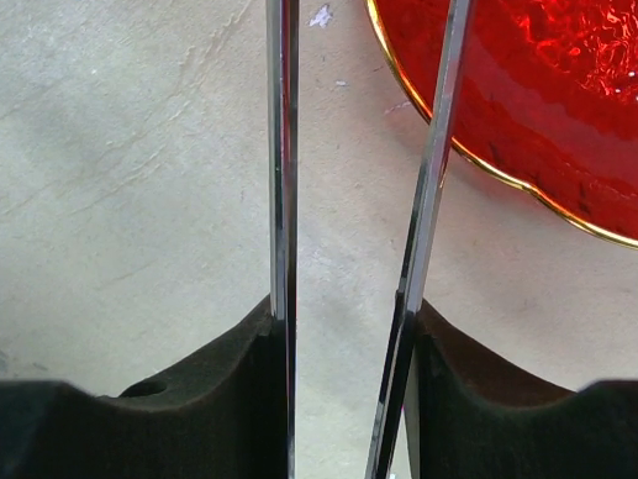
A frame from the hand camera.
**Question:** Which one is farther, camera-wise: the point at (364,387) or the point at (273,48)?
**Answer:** point at (364,387)

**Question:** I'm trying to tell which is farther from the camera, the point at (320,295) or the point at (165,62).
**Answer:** point at (320,295)

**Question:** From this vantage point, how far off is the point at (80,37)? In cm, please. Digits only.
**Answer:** 18

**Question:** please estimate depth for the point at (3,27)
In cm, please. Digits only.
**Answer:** 18

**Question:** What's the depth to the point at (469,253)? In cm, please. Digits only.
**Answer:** 19

